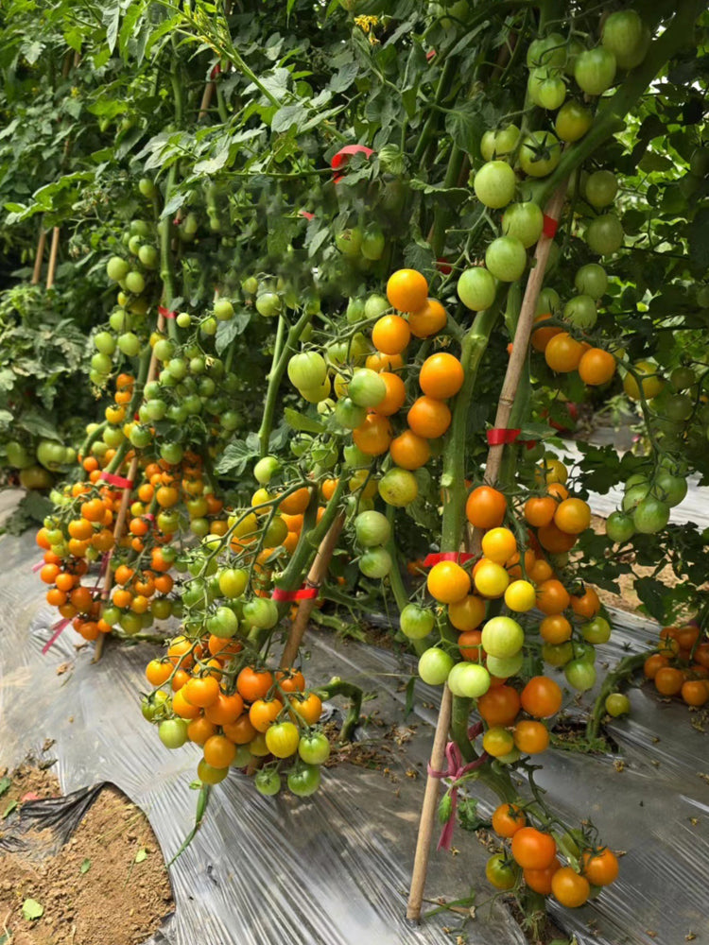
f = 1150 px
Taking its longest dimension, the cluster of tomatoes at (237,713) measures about 7 inches.
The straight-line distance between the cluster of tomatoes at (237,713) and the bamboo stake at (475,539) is 11 inches.
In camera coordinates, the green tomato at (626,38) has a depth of 30 inches.
